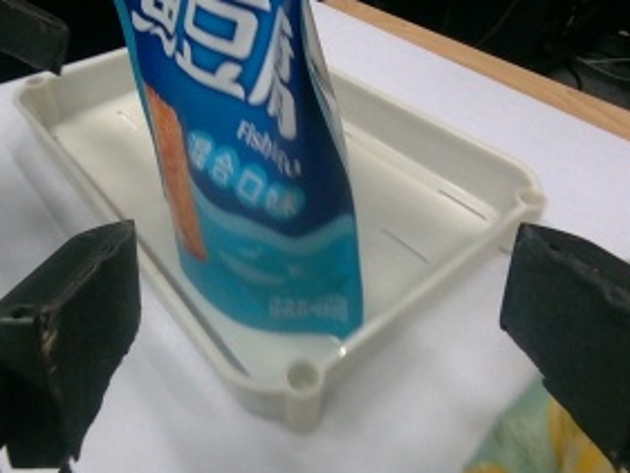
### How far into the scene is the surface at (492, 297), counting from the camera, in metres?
0.272 m.

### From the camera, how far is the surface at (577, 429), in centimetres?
19.9 cm.

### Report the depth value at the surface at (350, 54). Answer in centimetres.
47.1 cm.

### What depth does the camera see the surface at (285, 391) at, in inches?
7.4 in.

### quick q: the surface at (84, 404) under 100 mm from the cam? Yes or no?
Yes.

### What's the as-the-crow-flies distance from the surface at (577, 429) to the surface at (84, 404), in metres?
0.194 m.

